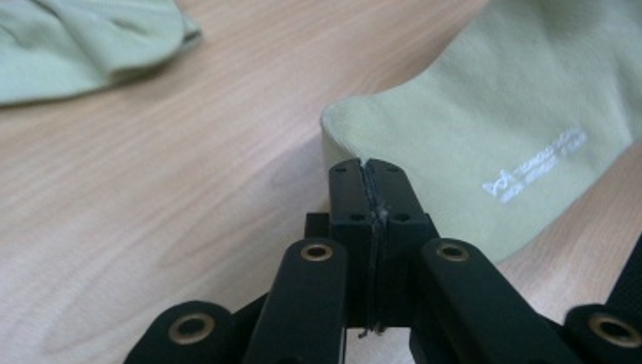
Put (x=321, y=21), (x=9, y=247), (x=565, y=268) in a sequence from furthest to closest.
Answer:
(x=321, y=21), (x=565, y=268), (x=9, y=247)

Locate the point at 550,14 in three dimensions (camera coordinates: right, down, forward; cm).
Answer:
(8.5, -6.2, 13.8)

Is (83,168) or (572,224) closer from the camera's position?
(83,168)

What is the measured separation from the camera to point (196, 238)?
0.453 ft

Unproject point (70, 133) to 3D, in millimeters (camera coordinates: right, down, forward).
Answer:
(-100, -19, 152)

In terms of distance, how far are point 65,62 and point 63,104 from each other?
21mm

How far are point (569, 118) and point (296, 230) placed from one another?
0.351 feet

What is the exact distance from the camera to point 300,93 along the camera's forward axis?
181 mm

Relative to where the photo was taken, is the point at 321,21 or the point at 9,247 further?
the point at 321,21

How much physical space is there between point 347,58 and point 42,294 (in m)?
0.163

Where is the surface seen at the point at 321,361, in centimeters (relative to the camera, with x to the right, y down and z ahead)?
(0.0, 2.3, 4.9)

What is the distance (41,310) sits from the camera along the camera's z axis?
119 millimetres

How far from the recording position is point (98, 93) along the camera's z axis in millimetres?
164

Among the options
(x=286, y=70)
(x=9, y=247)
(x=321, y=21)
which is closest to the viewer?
(x=9, y=247)

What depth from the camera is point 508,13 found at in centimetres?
14.7

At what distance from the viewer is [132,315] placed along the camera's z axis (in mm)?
122

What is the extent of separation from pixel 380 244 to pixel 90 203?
0.113 meters

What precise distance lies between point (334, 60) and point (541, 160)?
111mm

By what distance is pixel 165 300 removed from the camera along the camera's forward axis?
0.126 metres

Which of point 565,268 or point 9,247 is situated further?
point 565,268

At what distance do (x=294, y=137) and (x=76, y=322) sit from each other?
10.3 centimetres

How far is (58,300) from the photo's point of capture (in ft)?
0.398

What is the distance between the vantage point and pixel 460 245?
0.074 metres
